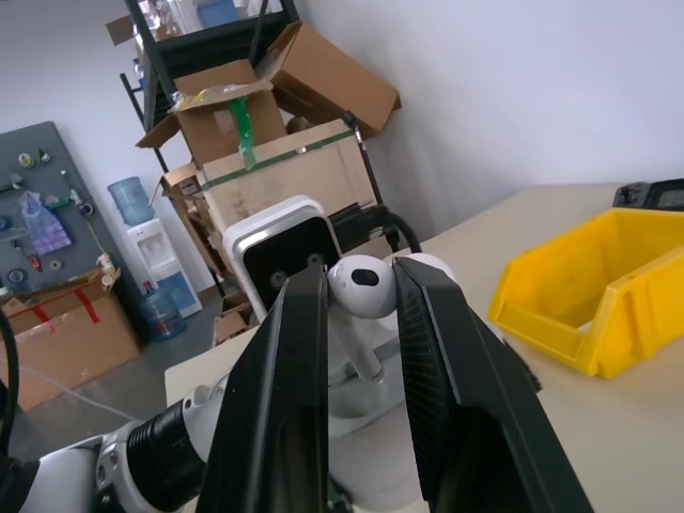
For the spot at pixel (x=337, y=135) and the spot at pixel (x=359, y=312), how much farther from the camera is the first? Use a full sentence. The spot at pixel (x=337, y=135) is farther from the camera than the spot at pixel (x=359, y=312) by 103.0 cm.
For the spot at pixel (x=263, y=124) and the spot at pixel (x=620, y=346), how much farther from the camera is the first? Use a full sentence. The spot at pixel (x=263, y=124) is farther from the camera than the spot at pixel (x=620, y=346) by 74.6 cm.
For the spot at pixel (x=232, y=21) and the spot at pixel (x=222, y=154), how much farther from the camera is the first? Use a full sentence. The spot at pixel (x=232, y=21) is farther from the camera than the spot at pixel (x=222, y=154) by 16.8 cm.
Please report the distance between the lens and the spot at pixel (x=315, y=150). Use a full sentence. In this image, the depth of the spot at pixel (x=315, y=150) is roughly 111.0 cm.
